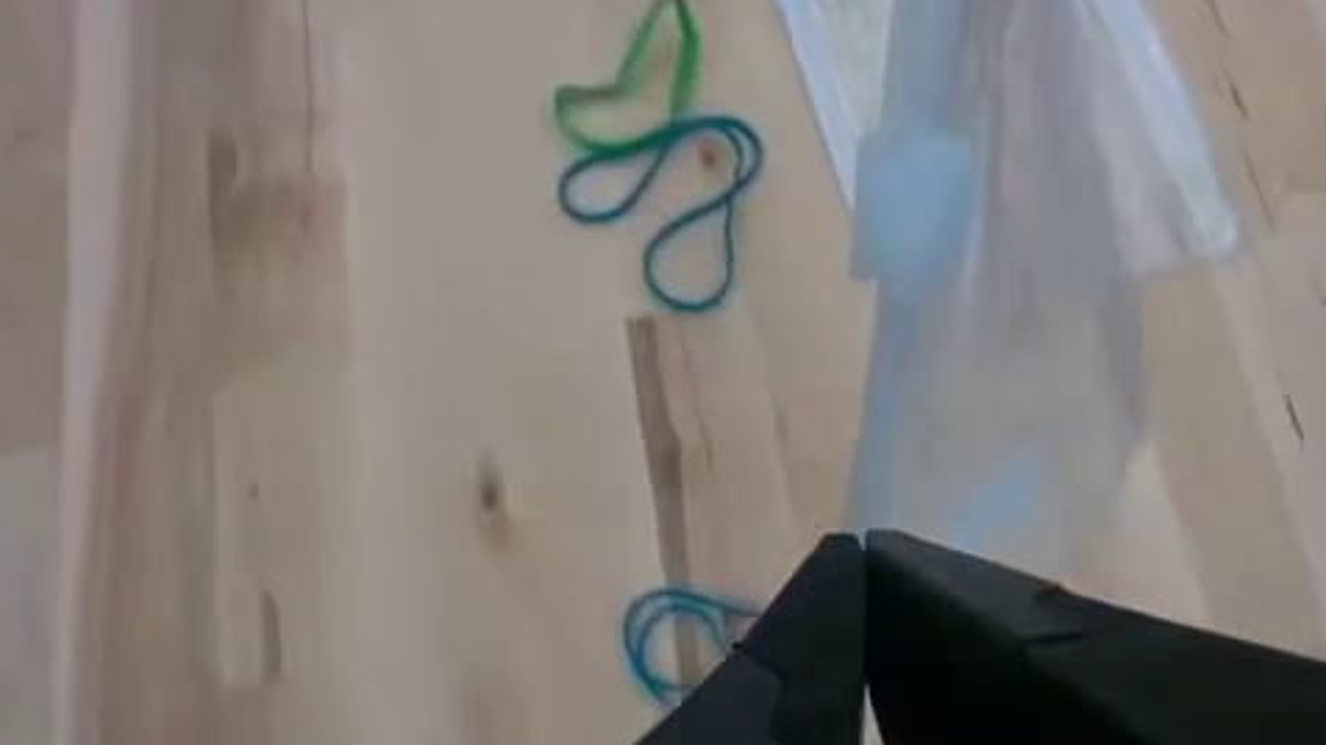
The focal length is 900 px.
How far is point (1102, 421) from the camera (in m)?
0.32
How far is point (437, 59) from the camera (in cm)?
33.2
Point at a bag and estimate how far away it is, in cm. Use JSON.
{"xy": [1010, 296], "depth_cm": 32.8}
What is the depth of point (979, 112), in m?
0.35
